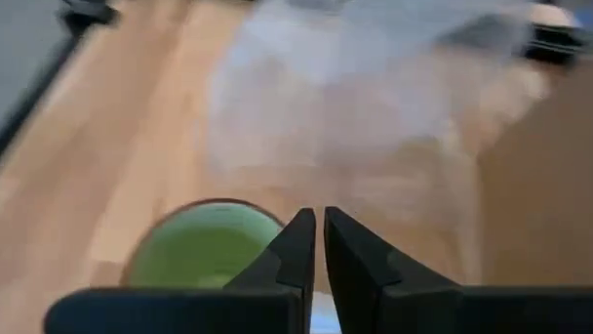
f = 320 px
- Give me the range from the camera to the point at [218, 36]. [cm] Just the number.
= 40
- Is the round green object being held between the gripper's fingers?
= No, it isn't.
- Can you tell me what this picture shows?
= A blurry view past black gripper fingers shows a round green object with a dark rim on a wooden surface, with a translucent whitish sheet behind it and a brown object to the right.
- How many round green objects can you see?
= There is one round green object.
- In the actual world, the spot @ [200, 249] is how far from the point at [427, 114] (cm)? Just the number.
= 33
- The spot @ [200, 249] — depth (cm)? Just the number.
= 17
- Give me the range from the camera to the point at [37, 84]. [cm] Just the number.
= 33
